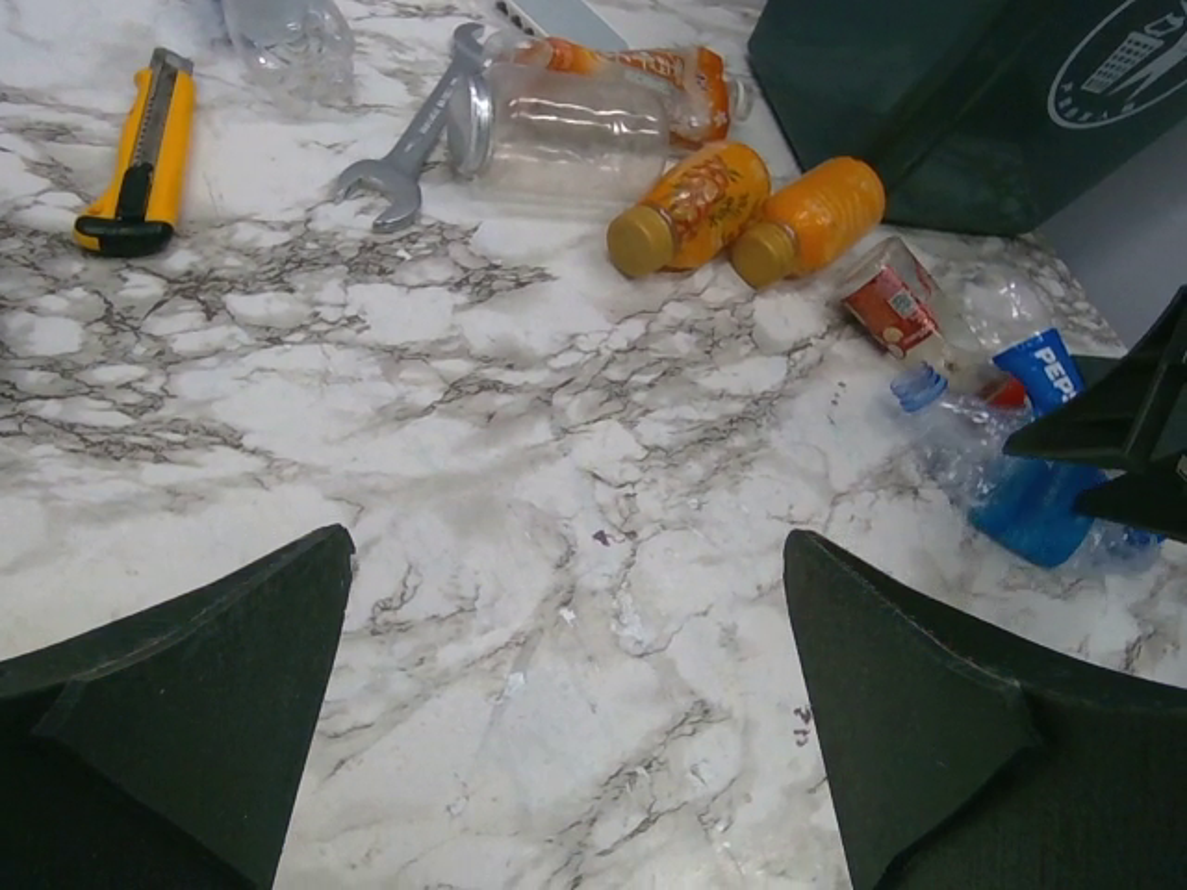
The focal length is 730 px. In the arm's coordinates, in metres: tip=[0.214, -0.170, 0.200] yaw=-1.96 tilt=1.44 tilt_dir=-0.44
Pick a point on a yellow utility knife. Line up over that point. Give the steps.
Yellow utility knife: at (130, 221)
Spot straight below the gripper: (420, 724)
Offset right in the image ≈ -0.168 m
Offset up in the image ≈ 0.210 m
Image right, in the arm's axes = (cos(yaw), sin(yaw)) = (cos(-1.96), sin(-1.96)) = (-0.379, -0.925)
Image up, in the arm's axes = (-sin(yaw), cos(yaw)) = (0.925, -0.379)
Move = offset right * image right + offset up * image up = -0.168 * (-0.379, -0.925) + 0.210 * (0.925, -0.379) = (0.258, 0.076) m
Goal = tip + move = (0.214, -0.170) + (0.258, 0.076) = (0.472, -0.094) m
Distance to move = sqrt(0.258^2 + 0.076^2) = 0.269 m
Lined up before moving (within 0.02 m)? 0.269 >= 0.02, so no
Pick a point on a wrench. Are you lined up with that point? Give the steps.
Wrench: at (394, 175)
Spot straight below the gripper: (420, 724)
Offset right in the image ≈ -0.058 m
Offset up in the image ≈ 0.305 m
Image right, in the arm's axes = (cos(yaw), sin(yaw)) = (cos(-1.96), sin(-1.96)) = (-0.379, -0.925)
Image up, in the arm's axes = (-sin(yaw), cos(yaw)) = (0.925, -0.379)
Move = offset right * image right + offset up * image up = -0.058 * (-0.379, -0.925) + 0.305 * (0.925, -0.379) = (0.304, -0.062) m
Goal = tip + move = (0.214, -0.170) + (0.304, -0.062) = (0.518, -0.232) m
Distance to move = sqrt(0.304^2 + (-0.062)^2) = 0.310 m
Lined up (within 0.02 m)? 0.310 >= 0.02, so no
